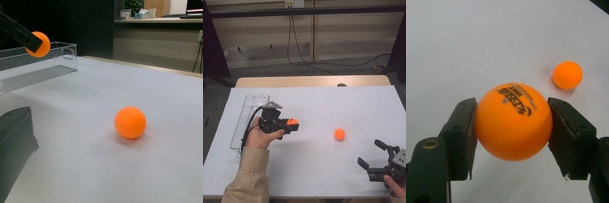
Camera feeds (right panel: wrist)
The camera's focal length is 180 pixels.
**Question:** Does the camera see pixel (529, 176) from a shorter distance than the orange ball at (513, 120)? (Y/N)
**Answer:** N.

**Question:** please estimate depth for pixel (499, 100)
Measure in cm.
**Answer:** 7 cm.

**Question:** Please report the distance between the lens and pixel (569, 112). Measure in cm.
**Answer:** 8 cm.

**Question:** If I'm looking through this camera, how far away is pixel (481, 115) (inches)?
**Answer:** 3 in.

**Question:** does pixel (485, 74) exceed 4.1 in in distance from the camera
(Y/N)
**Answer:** Y.

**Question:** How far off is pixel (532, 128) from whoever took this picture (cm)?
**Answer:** 7 cm.

